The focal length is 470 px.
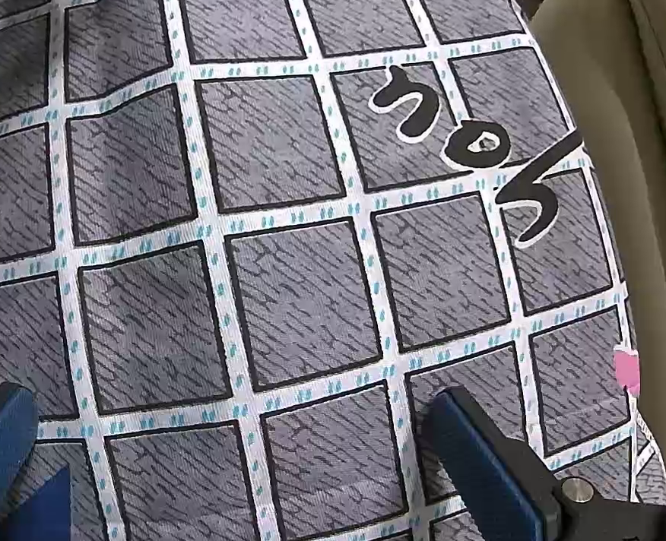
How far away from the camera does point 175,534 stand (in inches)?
4.44

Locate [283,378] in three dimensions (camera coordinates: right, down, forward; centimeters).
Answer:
(-1.3, 2.9, 12.6)

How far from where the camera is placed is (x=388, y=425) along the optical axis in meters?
0.13

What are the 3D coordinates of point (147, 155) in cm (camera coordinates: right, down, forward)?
(-5.3, -3.4, 12.7)

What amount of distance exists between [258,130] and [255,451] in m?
0.09

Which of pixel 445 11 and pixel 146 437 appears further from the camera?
pixel 445 11

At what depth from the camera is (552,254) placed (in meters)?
0.15

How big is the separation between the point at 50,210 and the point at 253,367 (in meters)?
0.08

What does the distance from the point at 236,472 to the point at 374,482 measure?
0.129 ft

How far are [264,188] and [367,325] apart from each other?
49 millimetres

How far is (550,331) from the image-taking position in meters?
0.14

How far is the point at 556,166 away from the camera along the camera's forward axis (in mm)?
153

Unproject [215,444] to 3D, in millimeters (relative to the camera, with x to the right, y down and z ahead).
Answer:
(-30, 48, 119)

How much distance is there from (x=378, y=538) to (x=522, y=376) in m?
0.07

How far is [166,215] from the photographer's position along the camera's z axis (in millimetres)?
126

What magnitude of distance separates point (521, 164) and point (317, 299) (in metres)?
0.09

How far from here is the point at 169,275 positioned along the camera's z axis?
12.4 centimetres

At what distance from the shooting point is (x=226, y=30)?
0.14 meters

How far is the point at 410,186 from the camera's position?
142mm

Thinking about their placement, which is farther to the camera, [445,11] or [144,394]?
[445,11]

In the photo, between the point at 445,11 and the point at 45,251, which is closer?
the point at 45,251
